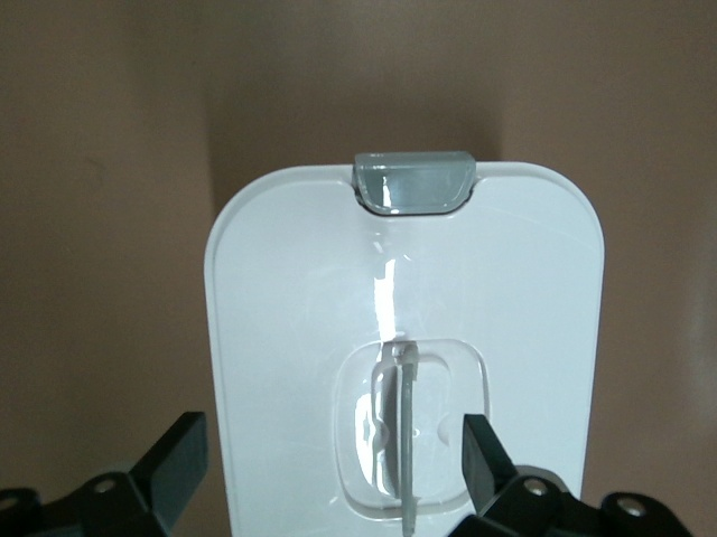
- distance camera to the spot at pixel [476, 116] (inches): 14.8
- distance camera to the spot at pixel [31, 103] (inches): 13.6
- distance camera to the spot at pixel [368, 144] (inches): 14.8
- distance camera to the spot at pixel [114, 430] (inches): 16.3
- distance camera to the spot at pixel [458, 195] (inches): 9.3
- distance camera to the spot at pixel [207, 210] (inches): 14.8
